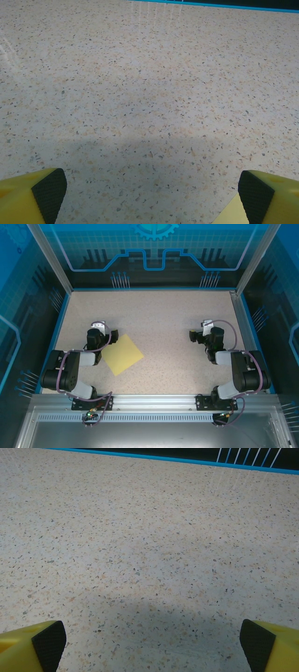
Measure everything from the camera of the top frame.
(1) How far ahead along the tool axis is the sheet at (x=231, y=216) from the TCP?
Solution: 2.4cm forward.
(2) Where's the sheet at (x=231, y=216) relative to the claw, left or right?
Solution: Pretty sure it's right.
